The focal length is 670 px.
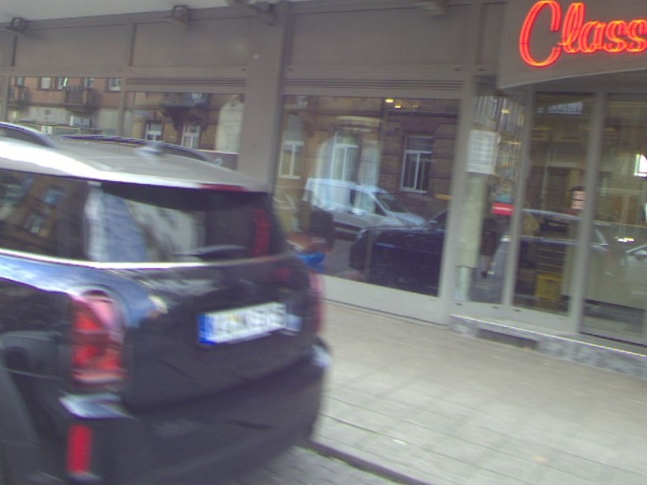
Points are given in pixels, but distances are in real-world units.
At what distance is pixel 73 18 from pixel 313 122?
4.46 metres

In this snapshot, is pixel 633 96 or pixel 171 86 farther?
pixel 171 86

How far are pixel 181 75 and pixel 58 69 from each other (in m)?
2.70

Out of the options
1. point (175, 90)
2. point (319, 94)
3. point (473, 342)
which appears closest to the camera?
point (473, 342)

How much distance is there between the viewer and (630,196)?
10.6 metres

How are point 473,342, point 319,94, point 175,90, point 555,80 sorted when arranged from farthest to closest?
point 175,90
point 319,94
point 473,342
point 555,80

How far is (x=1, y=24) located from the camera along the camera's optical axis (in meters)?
11.2

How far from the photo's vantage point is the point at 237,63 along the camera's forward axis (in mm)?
8434

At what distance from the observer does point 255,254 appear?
3.03m

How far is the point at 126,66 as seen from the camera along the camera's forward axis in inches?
374

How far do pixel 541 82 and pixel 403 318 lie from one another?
8.80 feet

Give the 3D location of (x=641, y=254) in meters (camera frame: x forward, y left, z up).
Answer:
(8.61, -4.01, -0.13)

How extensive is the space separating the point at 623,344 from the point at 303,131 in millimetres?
4364

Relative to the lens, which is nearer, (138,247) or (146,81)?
(138,247)

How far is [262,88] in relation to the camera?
8073 mm

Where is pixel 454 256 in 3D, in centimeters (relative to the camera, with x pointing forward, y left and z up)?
(693, -133, -14)

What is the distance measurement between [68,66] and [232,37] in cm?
331

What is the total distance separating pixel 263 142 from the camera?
8.07 meters

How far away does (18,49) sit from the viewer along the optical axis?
10.9m

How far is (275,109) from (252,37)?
97 centimetres

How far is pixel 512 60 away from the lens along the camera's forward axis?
6487 millimetres

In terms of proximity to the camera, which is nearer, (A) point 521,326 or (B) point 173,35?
(A) point 521,326

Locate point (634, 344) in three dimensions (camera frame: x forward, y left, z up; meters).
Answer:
(6.56, -2.97, -0.93)
